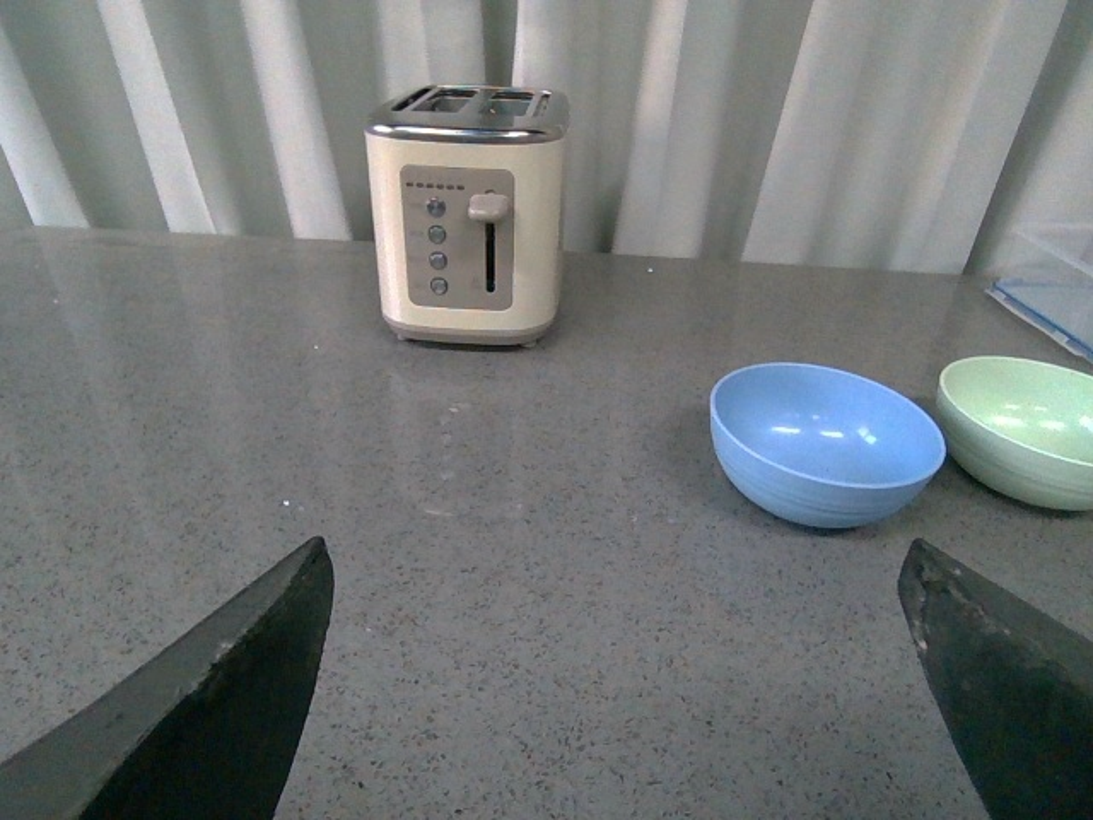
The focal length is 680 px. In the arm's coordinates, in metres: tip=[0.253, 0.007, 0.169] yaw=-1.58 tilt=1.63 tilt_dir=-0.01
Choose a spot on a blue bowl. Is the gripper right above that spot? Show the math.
Blue bowl: at (817, 443)
Where the gripper would land: below the picture
Offset right in the picture ≈ 0.176 m
Offset up in the picture ≈ 0.316 m
Picture right, in the arm's axes = (cos(yaw), sin(yaw)) = (cos(-1.58), sin(-1.58)) = (-0.009, -1.000)
Picture up, in the arm's axes = (-sin(yaw), cos(yaw)) = (1.000, -0.009)
Move = offset right × picture right + offset up × picture up = 0.176 × (-0.009, -1.000) + 0.316 × (1.000, -0.009) = (0.314, -0.179) m
New position = tip + move = (0.253, 0.007) + (0.314, -0.179) = (0.567, -0.172) m
Length of the move = √(0.314² + (-0.179)²) = 0.361 m
Lined up (within 0.02 m)? 0.361 ≥ 0.02, so no
